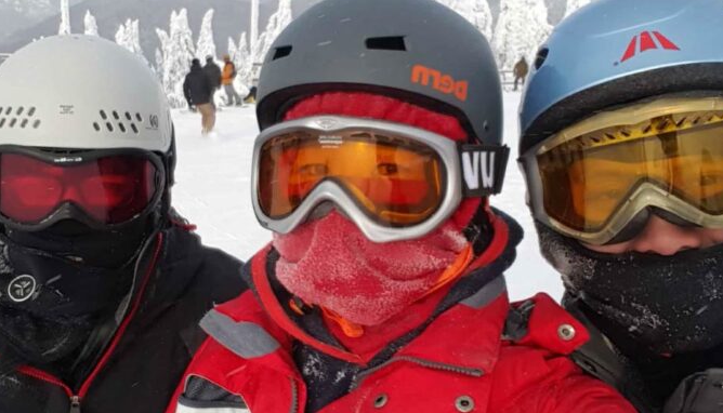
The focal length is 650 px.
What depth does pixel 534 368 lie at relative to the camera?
1666 mm

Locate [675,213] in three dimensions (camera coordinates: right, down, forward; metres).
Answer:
(0.92, 0.02, 2.04)

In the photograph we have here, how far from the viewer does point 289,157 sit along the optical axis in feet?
6.79

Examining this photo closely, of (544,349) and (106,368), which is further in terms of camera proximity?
(106,368)

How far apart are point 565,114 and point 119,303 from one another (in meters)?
1.67

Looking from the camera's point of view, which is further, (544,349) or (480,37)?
(480,37)

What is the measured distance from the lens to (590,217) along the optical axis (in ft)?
7.05

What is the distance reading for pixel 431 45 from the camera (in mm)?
2097

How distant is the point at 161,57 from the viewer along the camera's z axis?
67.8 meters

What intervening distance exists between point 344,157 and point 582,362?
0.88 metres

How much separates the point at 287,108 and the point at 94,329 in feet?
3.40

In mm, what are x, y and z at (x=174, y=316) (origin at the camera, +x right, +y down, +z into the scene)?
(-691, 406, 2349)

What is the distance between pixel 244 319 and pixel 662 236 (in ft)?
4.21

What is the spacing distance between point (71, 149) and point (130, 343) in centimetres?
78

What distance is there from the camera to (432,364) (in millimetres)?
1650

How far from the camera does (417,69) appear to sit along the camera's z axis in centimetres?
201

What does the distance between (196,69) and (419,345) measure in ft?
49.8

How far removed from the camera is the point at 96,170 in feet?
7.88

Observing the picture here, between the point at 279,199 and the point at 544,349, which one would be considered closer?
the point at 544,349

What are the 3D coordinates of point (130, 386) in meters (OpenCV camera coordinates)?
(-0.79, 0.61, 2.15)

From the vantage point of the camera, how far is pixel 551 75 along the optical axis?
7.40 ft
